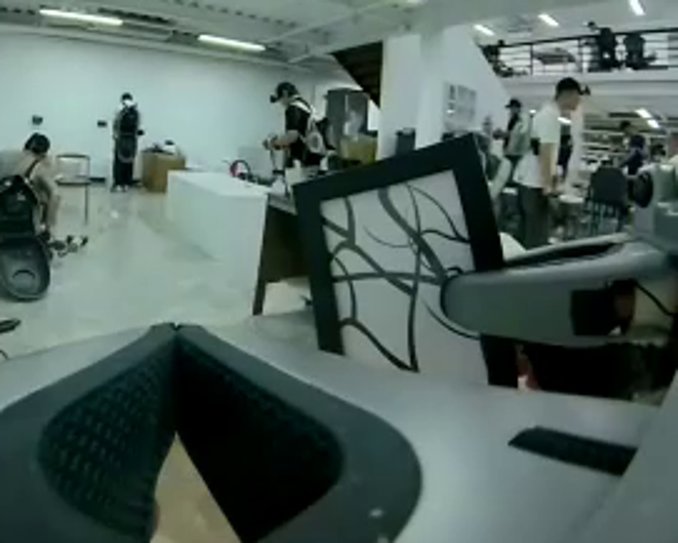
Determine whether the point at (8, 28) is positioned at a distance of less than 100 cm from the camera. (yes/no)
no
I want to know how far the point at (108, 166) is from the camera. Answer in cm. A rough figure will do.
around 420 cm
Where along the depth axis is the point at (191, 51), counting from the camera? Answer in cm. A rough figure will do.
around 419 cm
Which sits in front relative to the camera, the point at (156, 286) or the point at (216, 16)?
the point at (156, 286)
